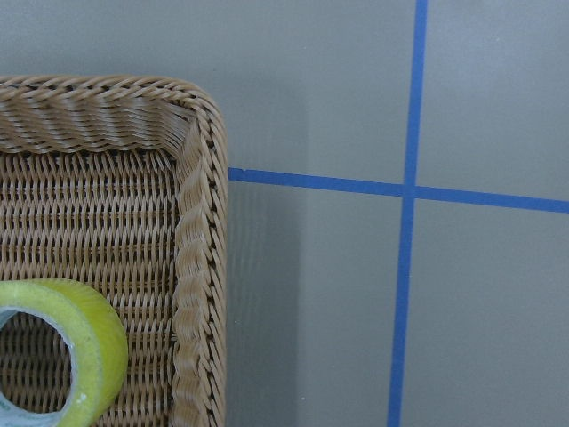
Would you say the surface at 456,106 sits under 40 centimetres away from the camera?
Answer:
yes
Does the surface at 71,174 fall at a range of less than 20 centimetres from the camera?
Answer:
no
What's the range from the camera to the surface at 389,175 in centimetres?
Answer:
32.7
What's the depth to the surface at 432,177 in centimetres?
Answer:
32.9
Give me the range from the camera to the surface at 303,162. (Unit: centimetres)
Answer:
32.4
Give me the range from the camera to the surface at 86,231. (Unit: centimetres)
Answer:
30.2
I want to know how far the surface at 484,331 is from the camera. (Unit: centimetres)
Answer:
32.0
